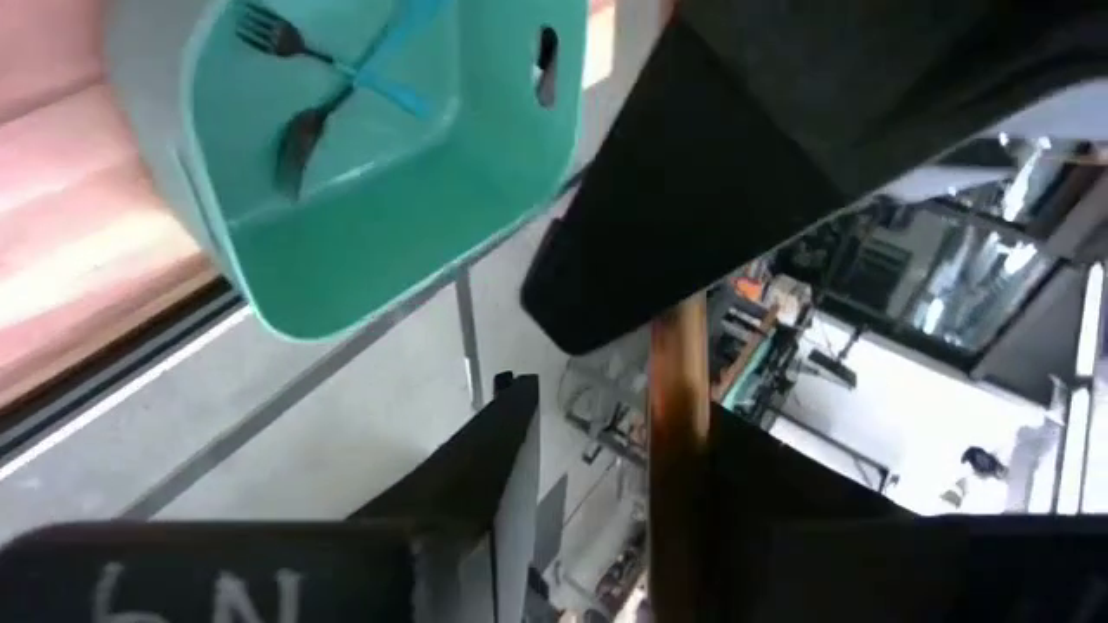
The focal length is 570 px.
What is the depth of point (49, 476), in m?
1.187
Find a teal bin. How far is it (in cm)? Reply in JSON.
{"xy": [428, 180], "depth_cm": 44.4}
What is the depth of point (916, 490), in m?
4.203
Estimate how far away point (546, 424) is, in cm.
356.0
